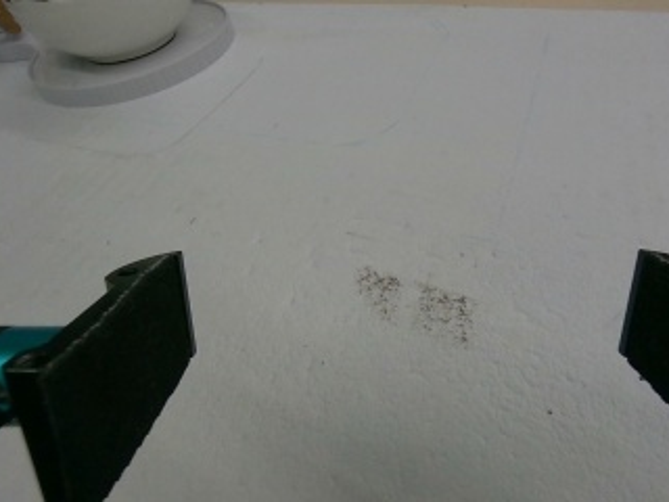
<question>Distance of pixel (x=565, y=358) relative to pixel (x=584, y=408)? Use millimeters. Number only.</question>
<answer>18</answer>
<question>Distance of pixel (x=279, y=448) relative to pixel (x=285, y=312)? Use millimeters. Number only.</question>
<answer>54</answer>
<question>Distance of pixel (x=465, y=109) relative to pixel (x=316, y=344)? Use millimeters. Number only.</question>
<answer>171</answer>
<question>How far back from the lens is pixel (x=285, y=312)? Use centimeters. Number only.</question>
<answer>18.8</answer>
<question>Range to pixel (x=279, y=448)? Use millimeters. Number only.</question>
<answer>152</answer>
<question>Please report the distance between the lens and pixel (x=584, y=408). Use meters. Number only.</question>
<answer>0.142</answer>
